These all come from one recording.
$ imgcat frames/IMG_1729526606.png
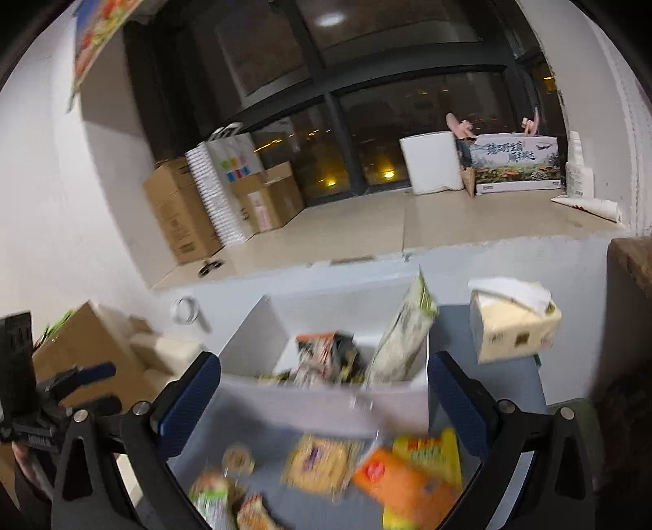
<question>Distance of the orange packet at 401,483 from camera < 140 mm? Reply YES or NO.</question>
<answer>NO</answer>
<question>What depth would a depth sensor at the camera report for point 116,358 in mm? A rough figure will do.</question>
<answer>650</answer>
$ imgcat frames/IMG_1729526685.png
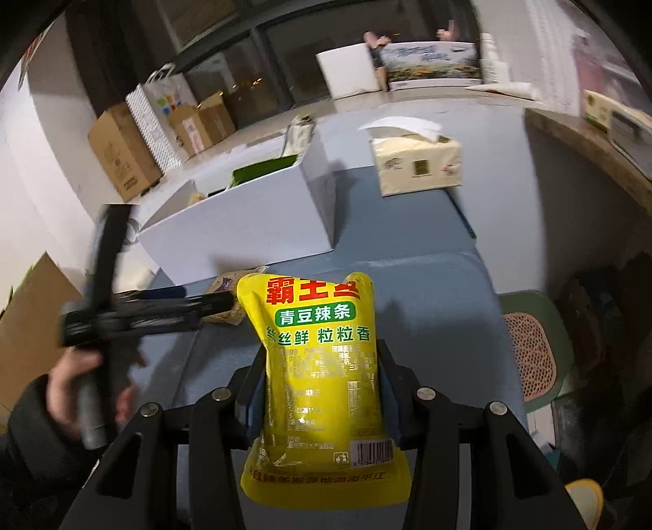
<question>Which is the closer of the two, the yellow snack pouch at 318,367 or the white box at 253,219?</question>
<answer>yellow snack pouch</answer>
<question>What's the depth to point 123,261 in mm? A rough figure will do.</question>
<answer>794</answer>
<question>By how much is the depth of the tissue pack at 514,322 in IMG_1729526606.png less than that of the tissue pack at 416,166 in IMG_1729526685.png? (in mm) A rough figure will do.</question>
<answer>62</answer>
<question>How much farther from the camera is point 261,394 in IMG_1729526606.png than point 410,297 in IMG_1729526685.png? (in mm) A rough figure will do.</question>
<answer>50</answer>
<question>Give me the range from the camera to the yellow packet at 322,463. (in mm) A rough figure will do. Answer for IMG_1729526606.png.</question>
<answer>247</answer>
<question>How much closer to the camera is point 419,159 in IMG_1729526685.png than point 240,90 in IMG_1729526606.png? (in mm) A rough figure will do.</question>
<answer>513</answer>
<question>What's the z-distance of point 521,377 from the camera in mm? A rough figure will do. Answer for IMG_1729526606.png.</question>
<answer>252</answer>
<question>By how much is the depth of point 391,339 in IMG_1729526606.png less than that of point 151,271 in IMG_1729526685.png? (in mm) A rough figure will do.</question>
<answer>531</answer>
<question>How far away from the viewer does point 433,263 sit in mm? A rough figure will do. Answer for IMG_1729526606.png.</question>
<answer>406</answer>
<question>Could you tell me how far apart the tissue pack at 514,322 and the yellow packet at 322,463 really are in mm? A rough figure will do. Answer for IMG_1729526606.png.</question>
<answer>303</answer>
